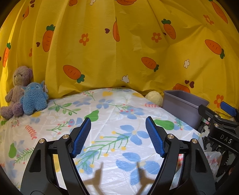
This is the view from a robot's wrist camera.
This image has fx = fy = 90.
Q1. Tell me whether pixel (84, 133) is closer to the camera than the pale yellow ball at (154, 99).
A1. yes

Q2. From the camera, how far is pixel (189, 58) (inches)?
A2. That's 17.7 in.

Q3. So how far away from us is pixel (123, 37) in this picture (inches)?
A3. I'd say 20.0 in.

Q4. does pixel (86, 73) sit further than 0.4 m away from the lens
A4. yes

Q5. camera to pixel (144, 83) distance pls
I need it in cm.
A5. Its depth is about 68.7 cm.

